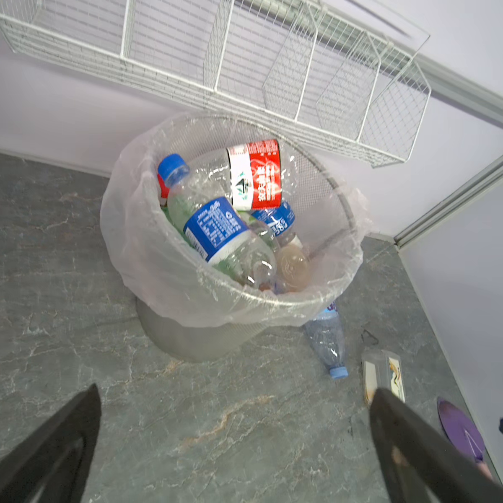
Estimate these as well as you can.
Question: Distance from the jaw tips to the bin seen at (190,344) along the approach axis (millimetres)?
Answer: 244 millimetres forward.

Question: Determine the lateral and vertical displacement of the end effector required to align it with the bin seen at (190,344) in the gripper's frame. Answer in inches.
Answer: Move 2.0 inches to the left and 8.4 inches down.

